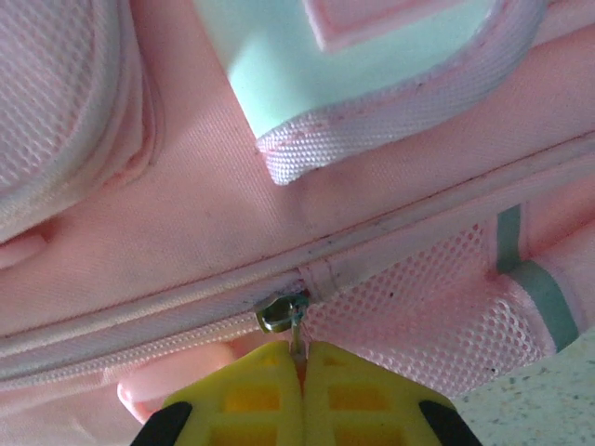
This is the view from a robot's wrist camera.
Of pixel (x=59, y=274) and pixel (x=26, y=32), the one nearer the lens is pixel (x=26, y=32).
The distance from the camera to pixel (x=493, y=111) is 9.7 cm.
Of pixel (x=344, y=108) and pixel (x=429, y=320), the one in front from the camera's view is pixel (x=344, y=108).
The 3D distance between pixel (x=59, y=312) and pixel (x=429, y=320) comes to 10.4 cm.
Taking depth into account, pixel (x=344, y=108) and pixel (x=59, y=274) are 8.1 cm apart.
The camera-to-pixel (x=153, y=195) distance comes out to 9.3 cm.
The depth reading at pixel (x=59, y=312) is 9.3 cm.
